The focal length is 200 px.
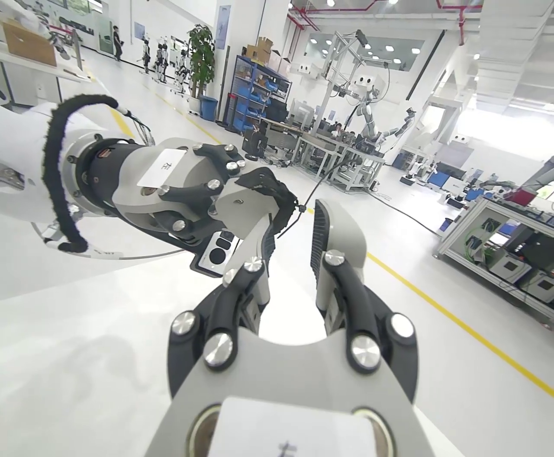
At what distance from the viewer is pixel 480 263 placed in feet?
8.274

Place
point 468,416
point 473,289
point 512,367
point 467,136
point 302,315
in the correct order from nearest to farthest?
point 302,315
point 468,416
point 512,367
point 473,289
point 467,136

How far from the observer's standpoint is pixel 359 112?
344.8cm

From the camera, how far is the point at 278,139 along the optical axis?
4197 millimetres

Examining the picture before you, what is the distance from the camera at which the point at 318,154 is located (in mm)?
4370

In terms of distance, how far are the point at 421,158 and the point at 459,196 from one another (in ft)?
5.141

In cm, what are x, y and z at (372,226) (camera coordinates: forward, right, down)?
(287.8, 118.1, 19.6)

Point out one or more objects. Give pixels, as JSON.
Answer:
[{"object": "black zip tie", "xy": [301, 208]}]

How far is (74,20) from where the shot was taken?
436.4 centimetres

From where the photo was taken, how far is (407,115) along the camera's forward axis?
12.886 feet

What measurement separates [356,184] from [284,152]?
6.282ft

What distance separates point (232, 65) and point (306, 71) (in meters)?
1.986

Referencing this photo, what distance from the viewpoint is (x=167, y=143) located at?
160 mm

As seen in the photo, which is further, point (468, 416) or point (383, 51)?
point (383, 51)

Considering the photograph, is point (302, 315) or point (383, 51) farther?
point (383, 51)

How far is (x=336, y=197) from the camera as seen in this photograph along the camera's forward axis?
3426 millimetres

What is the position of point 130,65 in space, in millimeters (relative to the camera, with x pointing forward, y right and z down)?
(5574, -4720, -4293)

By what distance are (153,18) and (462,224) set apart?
27.457ft
